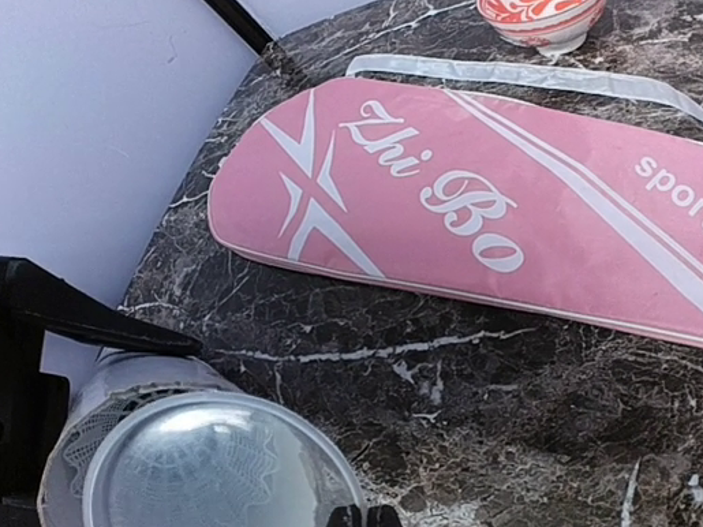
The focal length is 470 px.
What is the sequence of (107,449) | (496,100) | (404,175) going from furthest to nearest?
(404,175) > (496,100) > (107,449)

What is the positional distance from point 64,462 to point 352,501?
0.065m

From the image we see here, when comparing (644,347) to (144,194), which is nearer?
(644,347)

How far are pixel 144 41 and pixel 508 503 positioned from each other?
757mm

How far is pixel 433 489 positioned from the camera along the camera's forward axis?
9.39 inches

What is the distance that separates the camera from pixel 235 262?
18.08 inches

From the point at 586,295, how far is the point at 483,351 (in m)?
0.069

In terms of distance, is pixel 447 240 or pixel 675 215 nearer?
pixel 675 215

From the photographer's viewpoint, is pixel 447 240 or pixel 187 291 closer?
pixel 447 240

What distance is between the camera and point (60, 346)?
0.545m

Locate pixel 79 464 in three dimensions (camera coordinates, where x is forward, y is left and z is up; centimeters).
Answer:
(8.6, 6.1, -4.4)

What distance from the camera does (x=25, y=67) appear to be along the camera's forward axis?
50.0cm

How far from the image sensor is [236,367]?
38.1 centimetres

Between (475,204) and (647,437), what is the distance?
0.183 metres

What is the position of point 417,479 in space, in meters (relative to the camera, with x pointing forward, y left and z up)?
(0.247, -0.037, -0.124)

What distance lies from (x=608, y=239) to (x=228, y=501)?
0.239 meters

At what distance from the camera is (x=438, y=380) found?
272mm

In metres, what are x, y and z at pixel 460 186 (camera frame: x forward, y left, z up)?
(0.323, -0.077, 0.055)

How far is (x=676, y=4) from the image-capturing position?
299 millimetres

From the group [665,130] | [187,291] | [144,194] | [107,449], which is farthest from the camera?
[144,194]

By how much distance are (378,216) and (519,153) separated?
0.119 m

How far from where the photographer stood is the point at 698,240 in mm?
208

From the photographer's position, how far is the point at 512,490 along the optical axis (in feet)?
0.702
